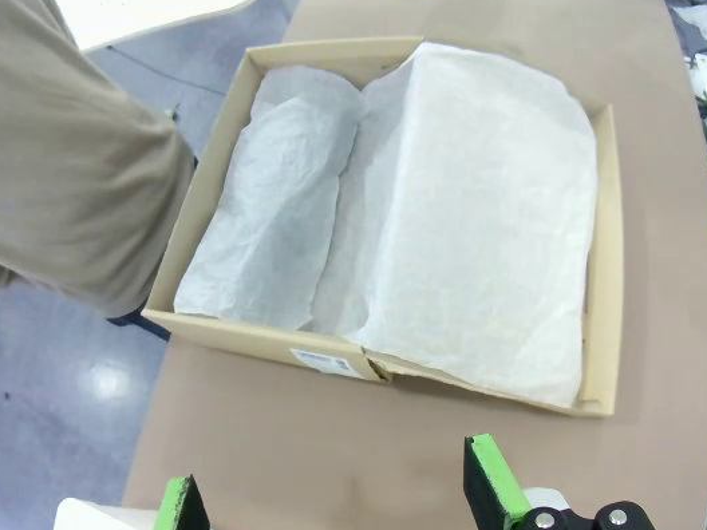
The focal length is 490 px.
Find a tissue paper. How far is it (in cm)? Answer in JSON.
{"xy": [259, 261], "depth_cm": 43.1}
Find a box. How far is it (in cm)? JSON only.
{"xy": [363, 60], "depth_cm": 48.5}
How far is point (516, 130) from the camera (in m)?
0.422
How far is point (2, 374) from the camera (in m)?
2.089
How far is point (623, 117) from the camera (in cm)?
44.6
